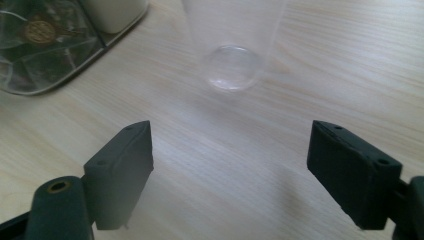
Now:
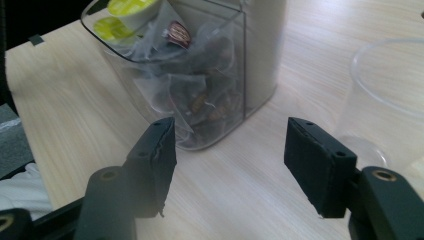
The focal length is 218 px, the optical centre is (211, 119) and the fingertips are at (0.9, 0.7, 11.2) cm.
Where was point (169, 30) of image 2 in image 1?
out of view
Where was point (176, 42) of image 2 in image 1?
out of view
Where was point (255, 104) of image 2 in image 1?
[119, 29]
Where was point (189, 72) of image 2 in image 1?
out of view
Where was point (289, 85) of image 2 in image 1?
[165, 5]
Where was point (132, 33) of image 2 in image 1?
out of view
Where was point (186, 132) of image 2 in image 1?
[5, 66]
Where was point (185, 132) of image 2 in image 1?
[3, 66]
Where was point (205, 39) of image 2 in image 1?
out of view
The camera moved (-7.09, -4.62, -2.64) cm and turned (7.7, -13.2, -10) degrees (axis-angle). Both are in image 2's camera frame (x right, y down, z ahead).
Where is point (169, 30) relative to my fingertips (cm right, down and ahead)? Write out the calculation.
In image 1: out of view, so can't triangulate
Depth by eye ≈ 15.1 cm
Right of the camera = (x − centre x) × depth ÷ focal length = (169 − 211) × 15.1 ÷ 218 = -2.9 cm
Down from the camera = (y − centre y) × depth ÷ focal length = (30 − 119) × 15.1 ÷ 218 = -6.2 cm
Offset = (right, down, depth) − fingertips = (-2.9, -6.2, 15.1) − (0.9, 0.7, 11.2) = (-3.8, -6.9, 3.9) cm
If I closed now, would that point be between the fingertips? no
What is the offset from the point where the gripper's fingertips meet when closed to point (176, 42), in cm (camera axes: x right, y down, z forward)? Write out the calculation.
In image 1: out of view, so can't triangulate
Depth by eye ≈ 15.0 cm
Right of the camera = (x − centre x) × depth ÷ focal length = (176 − 211) × 15.0 ÷ 218 = -2.4 cm
Down from the camera = (y − centre y) × depth ÷ focal length = (42 − 119) × 15.0 ÷ 218 = -5.3 cm
Offset = (right, down, depth) − fingertips = (-2.4, -5.3, 15.0) − (0.9, 0.7, 11.2) = (-3.3, -6.0, 3.8) cm
If I closed now, would that point be between the fingertips? no
